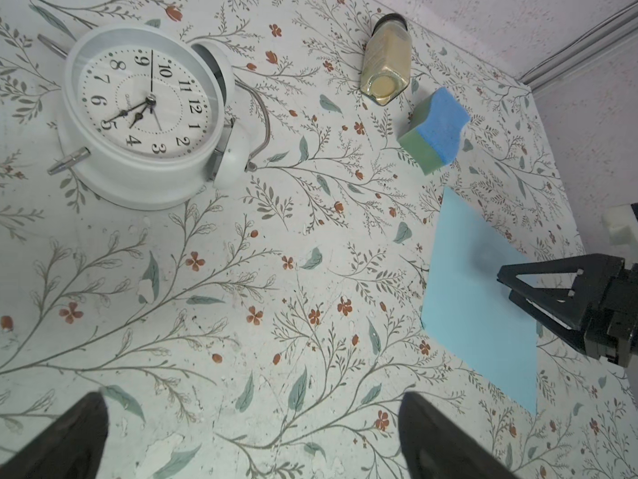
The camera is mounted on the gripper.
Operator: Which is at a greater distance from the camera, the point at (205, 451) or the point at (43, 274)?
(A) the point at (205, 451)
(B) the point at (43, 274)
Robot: A
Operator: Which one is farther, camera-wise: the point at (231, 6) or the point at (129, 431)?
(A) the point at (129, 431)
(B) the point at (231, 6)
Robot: B
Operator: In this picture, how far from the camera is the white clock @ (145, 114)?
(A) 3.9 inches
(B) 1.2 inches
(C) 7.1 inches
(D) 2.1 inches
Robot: C
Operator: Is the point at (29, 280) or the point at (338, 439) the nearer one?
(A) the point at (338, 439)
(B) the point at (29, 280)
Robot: B
